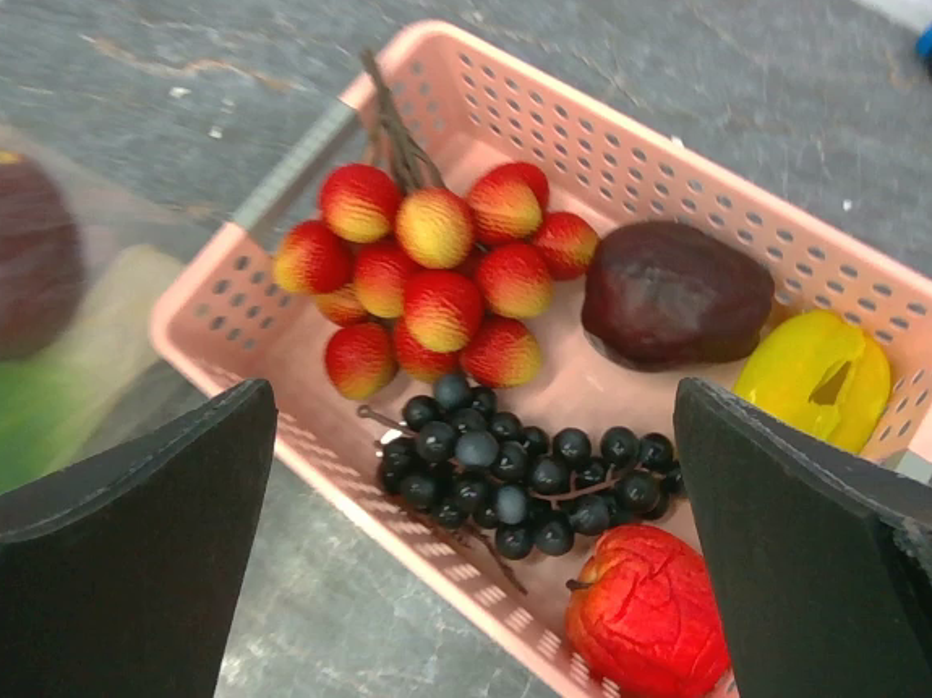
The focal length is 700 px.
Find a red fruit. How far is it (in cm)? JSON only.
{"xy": [357, 200], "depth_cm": 31.2}
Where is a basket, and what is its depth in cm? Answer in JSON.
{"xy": [491, 114], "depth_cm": 38.2}
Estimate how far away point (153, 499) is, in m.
0.094
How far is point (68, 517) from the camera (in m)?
0.076
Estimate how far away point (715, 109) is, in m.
0.410
